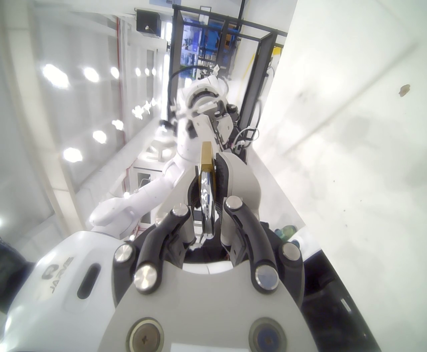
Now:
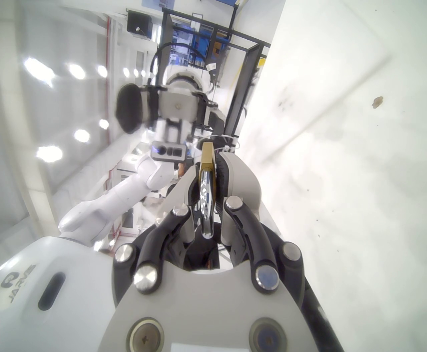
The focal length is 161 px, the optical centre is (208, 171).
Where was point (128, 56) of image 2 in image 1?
[139, 55]
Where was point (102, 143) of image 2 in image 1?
[118, 142]
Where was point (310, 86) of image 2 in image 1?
[332, 76]
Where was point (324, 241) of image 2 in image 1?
[351, 230]
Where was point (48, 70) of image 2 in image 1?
[64, 76]
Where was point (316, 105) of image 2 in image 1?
[339, 95]
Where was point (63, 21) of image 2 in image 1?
[75, 25]
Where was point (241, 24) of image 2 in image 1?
[251, 13]
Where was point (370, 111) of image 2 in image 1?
[396, 100]
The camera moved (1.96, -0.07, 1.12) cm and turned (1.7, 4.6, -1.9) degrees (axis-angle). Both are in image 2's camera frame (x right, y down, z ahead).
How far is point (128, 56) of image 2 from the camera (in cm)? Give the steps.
In image 1: (139, 55)
Lens distortion: too large to triangulate
Estimated depth ~ 478.6 cm
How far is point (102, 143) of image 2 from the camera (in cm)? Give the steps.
In image 1: (118, 142)
Lens distortion: small
With the camera's turn undone = (118, 142) rotated by (-1.7, -4.6, 1.9) degrees = (102, 142)
Parallax in y = 142 - 143 = -1 px, too small to triangulate
Estimated depth ~ 497.8 cm
